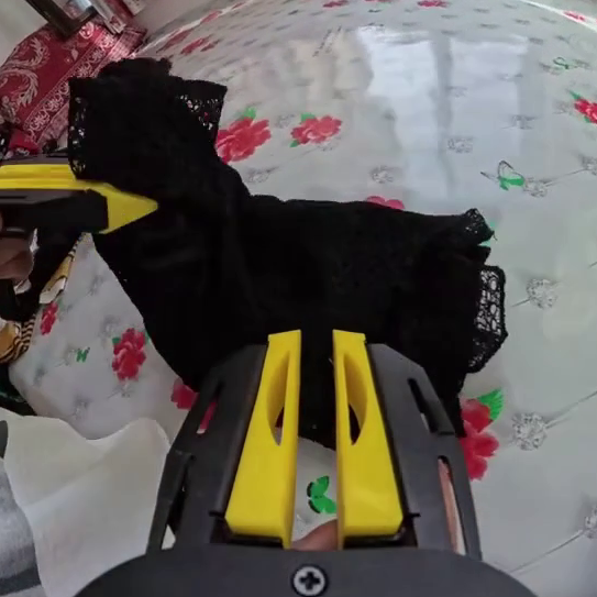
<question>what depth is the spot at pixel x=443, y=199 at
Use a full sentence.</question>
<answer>The spot at pixel x=443, y=199 sits 36.8 centimetres from the camera.</answer>
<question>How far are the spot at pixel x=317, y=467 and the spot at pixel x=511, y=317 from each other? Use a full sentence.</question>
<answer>The spot at pixel x=511, y=317 lies at a distance from the spot at pixel x=317, y=467 of about 26.1 centimetres.</answer>
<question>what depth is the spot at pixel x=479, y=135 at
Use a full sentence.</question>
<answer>As far as I can tell, the spot at pixel x=479, y=135 is 39.3 centimetres from the camera.</answer>
